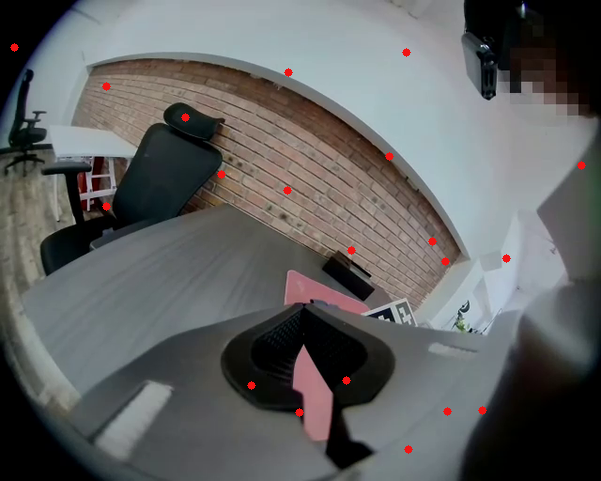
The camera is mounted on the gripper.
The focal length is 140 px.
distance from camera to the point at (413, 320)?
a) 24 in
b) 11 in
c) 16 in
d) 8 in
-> d
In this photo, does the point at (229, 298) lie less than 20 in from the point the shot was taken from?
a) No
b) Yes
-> b
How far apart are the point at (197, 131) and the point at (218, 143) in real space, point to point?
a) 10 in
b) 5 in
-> b
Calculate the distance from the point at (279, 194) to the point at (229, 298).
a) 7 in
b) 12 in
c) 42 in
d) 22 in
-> d
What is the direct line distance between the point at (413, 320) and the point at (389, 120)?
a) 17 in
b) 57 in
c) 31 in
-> c
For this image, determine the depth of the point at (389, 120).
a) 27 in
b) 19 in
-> b
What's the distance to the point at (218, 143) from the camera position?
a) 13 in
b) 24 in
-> b
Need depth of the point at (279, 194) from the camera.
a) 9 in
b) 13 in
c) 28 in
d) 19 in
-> c
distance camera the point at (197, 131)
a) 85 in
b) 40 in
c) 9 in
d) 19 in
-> d
